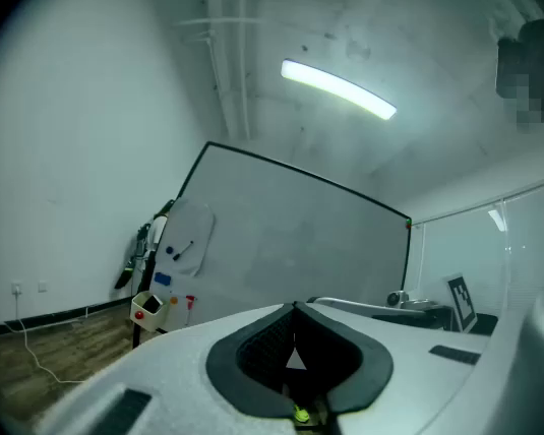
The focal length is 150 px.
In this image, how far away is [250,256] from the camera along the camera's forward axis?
604 mm

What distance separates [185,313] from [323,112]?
284.1 centimetres

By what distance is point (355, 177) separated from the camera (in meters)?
2.947

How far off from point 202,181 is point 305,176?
476mm

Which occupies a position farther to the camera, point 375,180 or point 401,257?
point 375,180

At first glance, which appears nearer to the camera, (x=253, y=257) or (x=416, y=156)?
(x=253, y=257)

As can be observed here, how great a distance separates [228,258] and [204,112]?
275.6 centimetres

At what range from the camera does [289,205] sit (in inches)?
26.46

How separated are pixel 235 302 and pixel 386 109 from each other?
1.964 metres

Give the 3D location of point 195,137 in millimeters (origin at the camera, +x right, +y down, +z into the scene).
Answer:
(-1297, -1349, 2356)

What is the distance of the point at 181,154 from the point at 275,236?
2368mm

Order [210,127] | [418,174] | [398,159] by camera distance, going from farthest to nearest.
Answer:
[210,127], [398,159], [418,174]

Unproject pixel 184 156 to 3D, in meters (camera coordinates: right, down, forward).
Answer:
(-1.418, -1.000, 2.276)

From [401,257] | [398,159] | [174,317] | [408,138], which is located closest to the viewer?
[174,317]

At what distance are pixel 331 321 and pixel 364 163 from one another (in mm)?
3355

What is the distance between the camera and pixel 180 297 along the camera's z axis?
0.540 m

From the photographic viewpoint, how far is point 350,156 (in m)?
2.663

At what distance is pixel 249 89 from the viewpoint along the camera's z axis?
2128mm

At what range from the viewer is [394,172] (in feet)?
8.036

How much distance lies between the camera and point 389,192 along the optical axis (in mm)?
2672

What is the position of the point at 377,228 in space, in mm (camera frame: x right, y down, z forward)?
(543, 50, 684)

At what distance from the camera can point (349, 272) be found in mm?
615

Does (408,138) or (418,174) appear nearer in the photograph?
(408,138)
